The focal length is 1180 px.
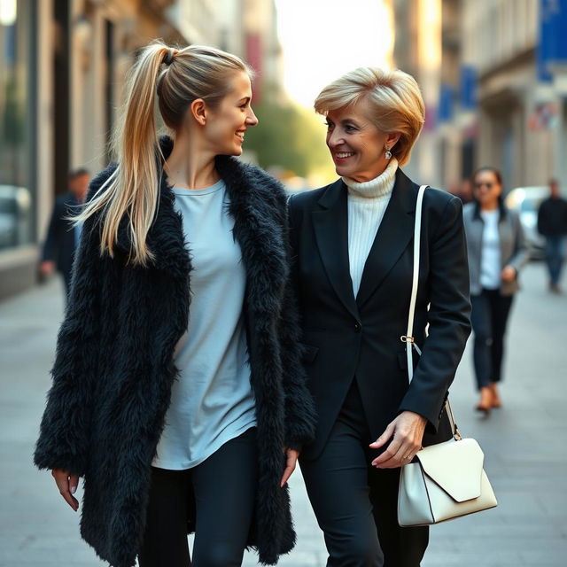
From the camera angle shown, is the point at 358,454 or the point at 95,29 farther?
the point at 95,29

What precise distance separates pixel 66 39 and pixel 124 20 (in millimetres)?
7038

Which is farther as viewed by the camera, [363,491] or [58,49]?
[58,49]

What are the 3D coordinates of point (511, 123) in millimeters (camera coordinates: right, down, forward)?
(9426, -6608, 48688)

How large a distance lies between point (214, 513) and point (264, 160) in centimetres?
6749

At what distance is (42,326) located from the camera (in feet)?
46.5

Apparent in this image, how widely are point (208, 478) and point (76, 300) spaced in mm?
609

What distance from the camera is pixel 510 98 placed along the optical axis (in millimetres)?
45125

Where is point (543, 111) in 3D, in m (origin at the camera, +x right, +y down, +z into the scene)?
(4.91, -3.25, 22.25)

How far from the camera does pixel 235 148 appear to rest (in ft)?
11.0

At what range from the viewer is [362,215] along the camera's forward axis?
11.6 feet

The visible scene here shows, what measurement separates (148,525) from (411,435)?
2.53 feet

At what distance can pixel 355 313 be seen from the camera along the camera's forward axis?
3396 mm

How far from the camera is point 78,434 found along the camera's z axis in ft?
10.5

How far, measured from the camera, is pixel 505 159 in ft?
166

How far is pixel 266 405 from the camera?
322cm

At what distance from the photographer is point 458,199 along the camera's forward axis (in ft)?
11.3

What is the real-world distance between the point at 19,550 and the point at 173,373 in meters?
2.47

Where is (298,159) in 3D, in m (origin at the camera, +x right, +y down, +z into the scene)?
(0.99, -8.36, 79.75)

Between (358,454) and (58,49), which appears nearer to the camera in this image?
(358,454)

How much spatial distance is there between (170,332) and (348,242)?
2.16 feet
